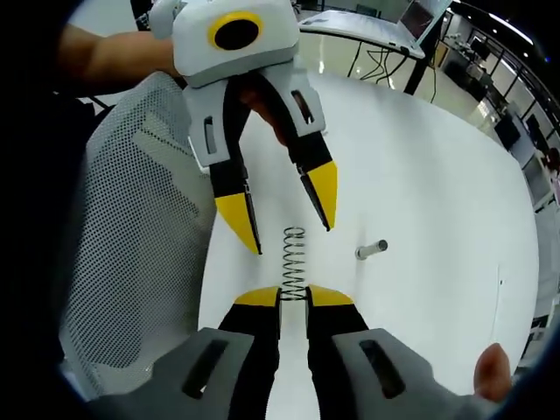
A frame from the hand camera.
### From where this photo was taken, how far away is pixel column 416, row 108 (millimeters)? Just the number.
331

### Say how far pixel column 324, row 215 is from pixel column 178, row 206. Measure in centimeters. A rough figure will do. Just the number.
18

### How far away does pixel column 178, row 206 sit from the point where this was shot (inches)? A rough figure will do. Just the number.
8

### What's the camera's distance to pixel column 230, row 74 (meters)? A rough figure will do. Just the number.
0.09

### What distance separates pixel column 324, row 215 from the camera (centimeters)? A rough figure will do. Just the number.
13

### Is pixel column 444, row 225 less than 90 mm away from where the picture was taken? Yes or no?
no

